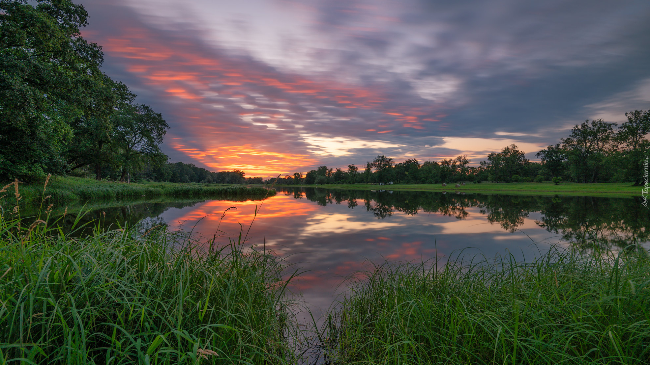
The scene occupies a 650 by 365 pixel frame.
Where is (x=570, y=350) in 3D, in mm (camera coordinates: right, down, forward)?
(2546, 1741, 2596)

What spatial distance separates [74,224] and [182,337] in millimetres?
1740

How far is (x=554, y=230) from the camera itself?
12.3 meters

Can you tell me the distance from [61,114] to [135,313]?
98.8 ft

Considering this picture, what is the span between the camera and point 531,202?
2738cm

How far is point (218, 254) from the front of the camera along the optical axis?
145 inches

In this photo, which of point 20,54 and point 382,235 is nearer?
point 382,235

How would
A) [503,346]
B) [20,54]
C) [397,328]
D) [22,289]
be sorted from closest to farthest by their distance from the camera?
[22,289], [503,346], [397,328], [20,54]

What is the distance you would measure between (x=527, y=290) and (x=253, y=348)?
140 inches

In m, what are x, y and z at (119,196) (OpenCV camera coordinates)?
(-23.80, 1.64, 28.92)

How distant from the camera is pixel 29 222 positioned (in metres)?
11.7

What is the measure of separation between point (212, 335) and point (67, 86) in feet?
81.3

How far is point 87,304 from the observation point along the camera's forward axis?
77.8 inches

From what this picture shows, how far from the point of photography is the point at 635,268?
3455mm

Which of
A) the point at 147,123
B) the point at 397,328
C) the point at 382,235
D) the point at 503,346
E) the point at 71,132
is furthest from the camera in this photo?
the point at 147,123

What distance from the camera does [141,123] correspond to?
146 feet

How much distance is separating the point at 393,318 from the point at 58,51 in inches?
1143

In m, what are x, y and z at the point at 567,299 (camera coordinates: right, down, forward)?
(3.00, 1.45, 3.09)

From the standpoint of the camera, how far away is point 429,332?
2.97 metres

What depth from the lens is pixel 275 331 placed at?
339cm

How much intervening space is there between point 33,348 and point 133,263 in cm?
162

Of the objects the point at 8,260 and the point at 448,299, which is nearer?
the point at 8,260

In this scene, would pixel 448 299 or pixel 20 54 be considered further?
pixel 20 54
